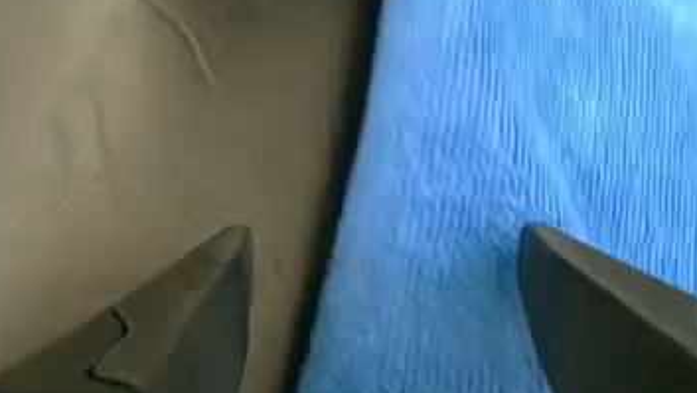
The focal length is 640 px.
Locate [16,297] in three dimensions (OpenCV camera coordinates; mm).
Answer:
(-54, 16, 103)

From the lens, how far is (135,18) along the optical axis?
122mm

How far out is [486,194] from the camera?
0.126 metres

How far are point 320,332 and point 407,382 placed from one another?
1.7 cm

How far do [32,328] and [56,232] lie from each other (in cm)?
1.6

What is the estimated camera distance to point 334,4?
14.0 centimetres

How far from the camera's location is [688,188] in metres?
0.148

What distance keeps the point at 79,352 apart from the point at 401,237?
66mm

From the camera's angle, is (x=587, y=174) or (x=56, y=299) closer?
(x=56, y=299)

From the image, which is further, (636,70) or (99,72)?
(636,70)

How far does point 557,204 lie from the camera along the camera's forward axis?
0.434 feet

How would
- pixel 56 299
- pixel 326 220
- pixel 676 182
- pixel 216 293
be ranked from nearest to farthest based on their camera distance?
pixel 216 293 → pixel 56 299 → pixel 326 220 → pixel 676 182

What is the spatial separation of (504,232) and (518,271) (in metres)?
0.013

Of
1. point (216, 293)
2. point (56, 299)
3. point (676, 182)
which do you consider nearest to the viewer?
point (216, 293)

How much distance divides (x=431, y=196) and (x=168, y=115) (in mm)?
52

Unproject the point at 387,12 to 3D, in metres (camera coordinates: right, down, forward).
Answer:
(0.008, -0.039, 0.134)

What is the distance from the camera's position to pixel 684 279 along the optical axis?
141mm

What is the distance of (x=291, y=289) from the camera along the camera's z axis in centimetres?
12.0

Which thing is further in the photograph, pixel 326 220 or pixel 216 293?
pixel 326 220

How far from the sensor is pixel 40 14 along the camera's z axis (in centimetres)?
11.5

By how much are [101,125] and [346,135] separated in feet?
0.158

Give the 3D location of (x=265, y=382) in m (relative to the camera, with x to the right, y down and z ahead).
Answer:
(-0.015, 0.032, 0.114)

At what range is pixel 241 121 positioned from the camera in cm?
12.5
